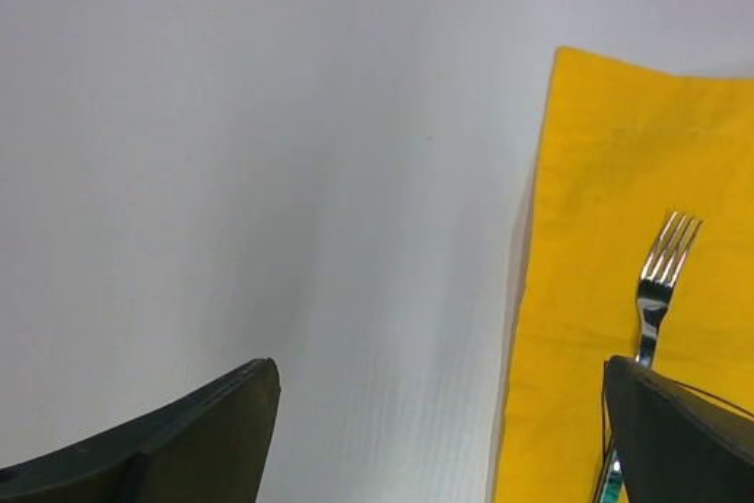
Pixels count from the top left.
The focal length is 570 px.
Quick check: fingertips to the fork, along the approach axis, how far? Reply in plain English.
16.1 centimeters ahead.
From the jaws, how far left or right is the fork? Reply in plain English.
13.7 centimeters right, more or less.
